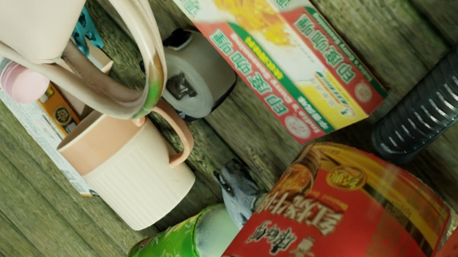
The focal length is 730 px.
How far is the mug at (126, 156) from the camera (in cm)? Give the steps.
Edge pixels: (91, 111), (180, 202)
Real size ≈ 11.7 cm
Size in pixels = √((180 − 91)² + (202 − 111)²) = 127 px
Depth = focal length × real size ÷ size in pixels = 730 × 11.7 ÷ 127 = 67.3 cm
